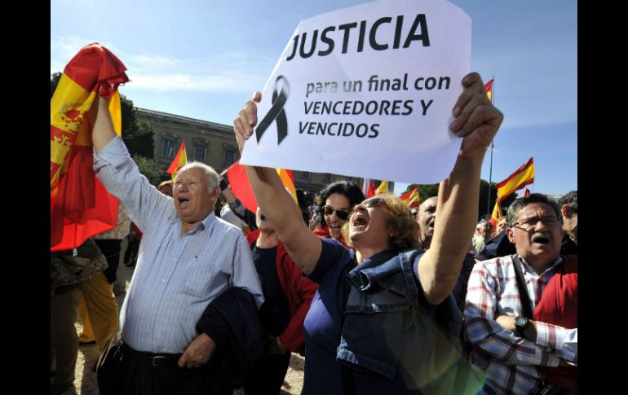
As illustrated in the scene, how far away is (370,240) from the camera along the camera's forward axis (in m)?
2.15

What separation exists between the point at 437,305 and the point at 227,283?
1.47m

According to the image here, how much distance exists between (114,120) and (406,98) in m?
2.08

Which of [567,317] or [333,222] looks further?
[333,222]

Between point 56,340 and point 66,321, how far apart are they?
170 millimetres

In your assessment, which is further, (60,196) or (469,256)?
(469,256)

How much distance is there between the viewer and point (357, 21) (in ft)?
4.98

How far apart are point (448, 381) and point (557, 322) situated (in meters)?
0.87

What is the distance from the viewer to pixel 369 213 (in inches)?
87.1

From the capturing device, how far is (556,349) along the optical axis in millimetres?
2082

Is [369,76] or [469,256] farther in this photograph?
[469,256]

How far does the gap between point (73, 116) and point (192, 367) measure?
64.3 inches

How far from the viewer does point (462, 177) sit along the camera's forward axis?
4.59 ft

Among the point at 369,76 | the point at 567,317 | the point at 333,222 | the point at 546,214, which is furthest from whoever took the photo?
the point at 333,222

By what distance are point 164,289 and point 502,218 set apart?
5.60 metres

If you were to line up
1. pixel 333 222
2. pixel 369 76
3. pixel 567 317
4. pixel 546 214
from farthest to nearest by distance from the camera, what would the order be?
pixel 333 222 > pixel 546 214 > pixel 567 317 > pixel 369 76

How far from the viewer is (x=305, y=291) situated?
121 inches

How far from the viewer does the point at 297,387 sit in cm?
439

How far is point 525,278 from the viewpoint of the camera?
2416mm

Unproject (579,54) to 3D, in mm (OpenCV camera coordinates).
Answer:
(868, -467, 1330)

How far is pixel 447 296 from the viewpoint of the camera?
1.65m

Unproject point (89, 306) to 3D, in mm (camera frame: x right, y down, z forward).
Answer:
(-2412, 1173, 4367)

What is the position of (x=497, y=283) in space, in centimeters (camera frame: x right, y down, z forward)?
(111, 52, 245)
